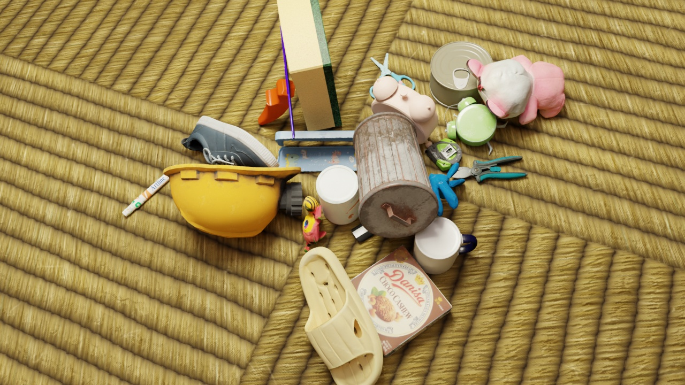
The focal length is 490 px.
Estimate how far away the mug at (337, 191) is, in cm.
94.4
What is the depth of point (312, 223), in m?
0.913
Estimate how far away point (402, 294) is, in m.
0.862
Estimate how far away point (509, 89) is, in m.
0.930
